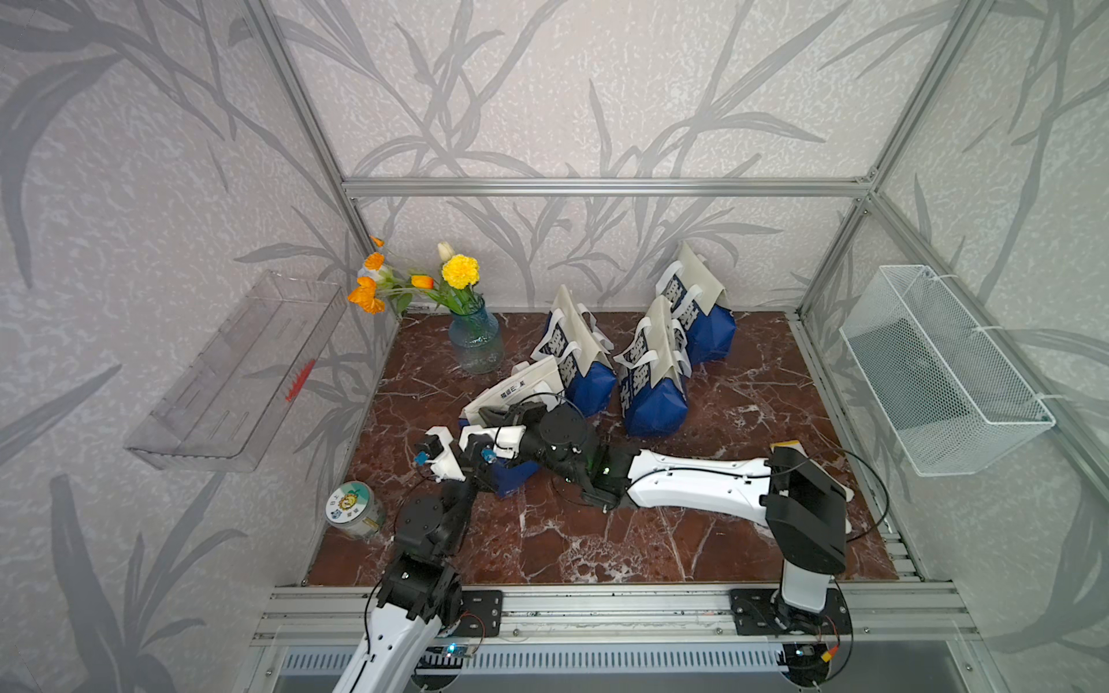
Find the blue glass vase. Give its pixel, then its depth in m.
(476, 342), 1.010 m
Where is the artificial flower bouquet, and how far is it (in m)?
(377, 282), 0.932 m
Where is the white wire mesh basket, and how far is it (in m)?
(968, 417), 0.609 m
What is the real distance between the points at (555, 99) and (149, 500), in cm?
91.1
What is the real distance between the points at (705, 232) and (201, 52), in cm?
99.9
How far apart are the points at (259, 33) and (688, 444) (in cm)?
112.2
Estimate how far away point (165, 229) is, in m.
0.582
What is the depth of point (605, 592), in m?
0.783
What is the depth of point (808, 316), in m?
1.251
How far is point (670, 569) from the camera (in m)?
0.801
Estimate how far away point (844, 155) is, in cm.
92.9
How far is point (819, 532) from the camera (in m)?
0.454
